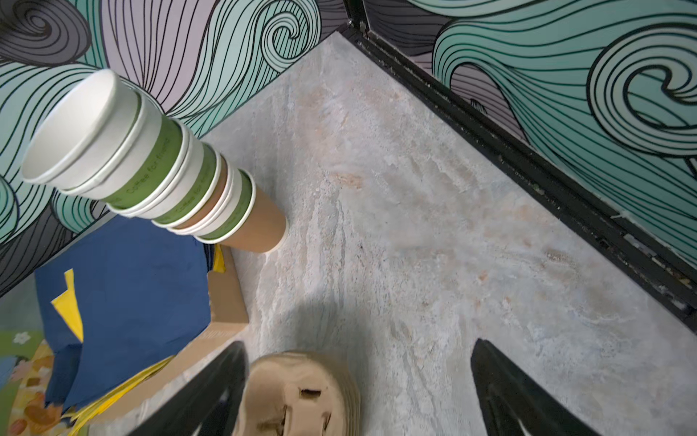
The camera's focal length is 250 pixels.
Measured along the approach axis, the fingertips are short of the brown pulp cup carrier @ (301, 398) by 7 cm.
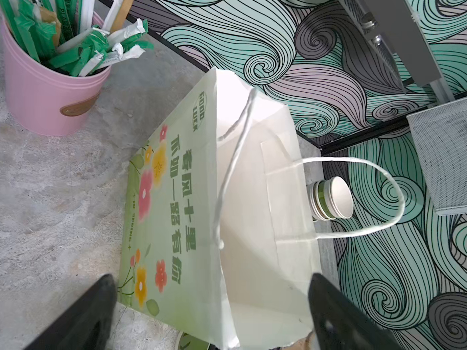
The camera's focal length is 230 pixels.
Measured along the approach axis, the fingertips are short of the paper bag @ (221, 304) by 3 cm.
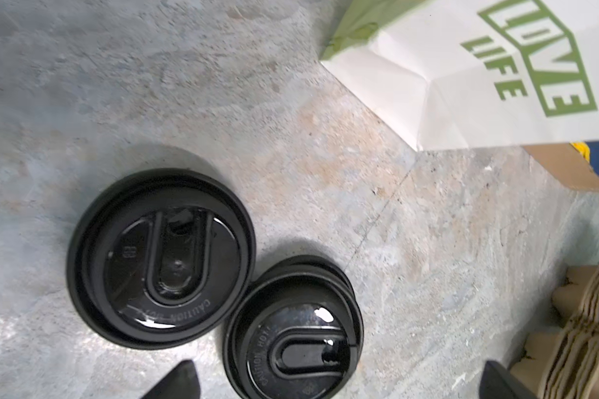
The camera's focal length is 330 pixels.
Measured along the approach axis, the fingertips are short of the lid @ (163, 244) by 7 cm.
